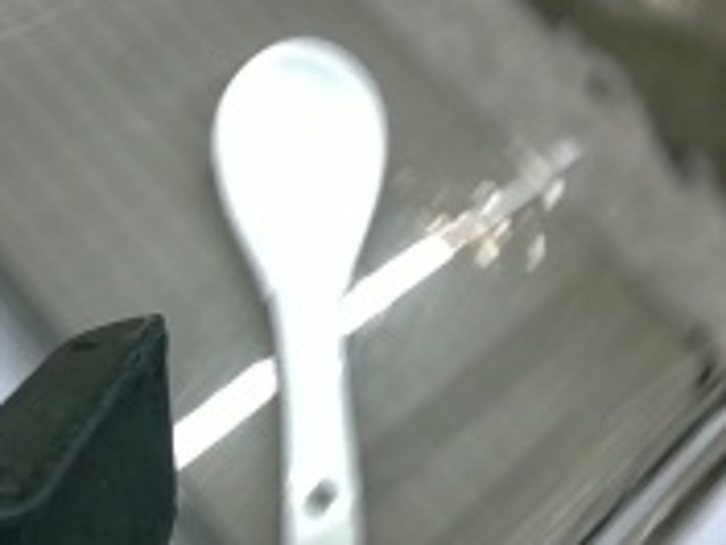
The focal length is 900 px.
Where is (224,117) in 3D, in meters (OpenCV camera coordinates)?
(-0.035, -0.039, 0.231)

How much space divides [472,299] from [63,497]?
181 millimetres

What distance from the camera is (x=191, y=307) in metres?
0.227

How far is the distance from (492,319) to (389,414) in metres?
0.040

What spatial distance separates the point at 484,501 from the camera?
21.8 centimetres

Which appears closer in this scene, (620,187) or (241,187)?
(241,187)

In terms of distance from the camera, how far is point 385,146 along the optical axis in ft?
0.854

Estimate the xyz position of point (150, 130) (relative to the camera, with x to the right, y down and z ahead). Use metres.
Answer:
(-0.058, -0.039, 0.248)

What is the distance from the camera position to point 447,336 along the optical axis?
0.236 m

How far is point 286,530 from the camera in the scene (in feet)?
0.652

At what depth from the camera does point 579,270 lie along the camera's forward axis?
9.98 inches

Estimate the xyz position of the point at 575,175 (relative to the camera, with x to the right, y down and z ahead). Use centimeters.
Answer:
(6.4, -2.9, 27.0)

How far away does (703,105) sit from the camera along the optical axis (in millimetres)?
293

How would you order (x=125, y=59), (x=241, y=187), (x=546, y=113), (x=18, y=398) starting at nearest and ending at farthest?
(x=18, y=398) → (x=241, y=187) → (x=125, y=59) → (x=546, y=113)

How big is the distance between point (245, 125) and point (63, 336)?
0.069 m

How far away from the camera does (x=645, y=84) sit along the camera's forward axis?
293 millimetres

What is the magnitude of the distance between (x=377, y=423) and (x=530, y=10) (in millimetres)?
154

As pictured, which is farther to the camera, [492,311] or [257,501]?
[492,311]

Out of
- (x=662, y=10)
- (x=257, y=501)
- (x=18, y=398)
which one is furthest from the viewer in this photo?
(x=662, y=10)

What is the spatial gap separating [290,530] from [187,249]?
79 millimetres

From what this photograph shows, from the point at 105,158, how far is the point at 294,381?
3.28 inches

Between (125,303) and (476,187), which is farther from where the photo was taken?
(476,187)

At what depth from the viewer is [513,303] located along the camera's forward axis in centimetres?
24.5
